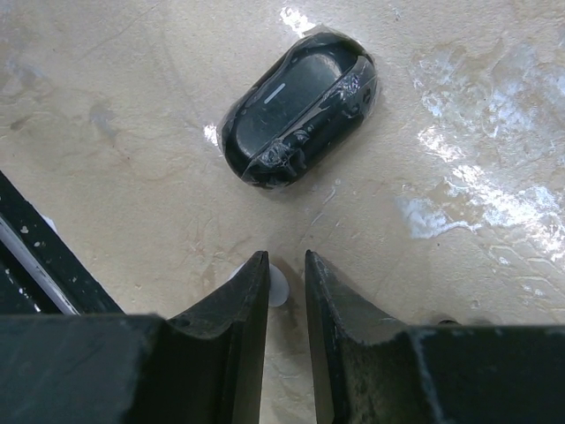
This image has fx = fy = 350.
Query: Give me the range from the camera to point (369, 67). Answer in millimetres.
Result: Depth: 118 mm.
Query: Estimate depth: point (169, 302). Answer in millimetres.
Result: 175 mm.
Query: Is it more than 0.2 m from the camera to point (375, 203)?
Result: No
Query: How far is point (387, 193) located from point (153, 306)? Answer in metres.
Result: That's roughly 0.129 m.
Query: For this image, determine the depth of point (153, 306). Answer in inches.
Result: The depth is 7.0 in.
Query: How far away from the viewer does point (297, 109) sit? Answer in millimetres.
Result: Maybe 123 mm.
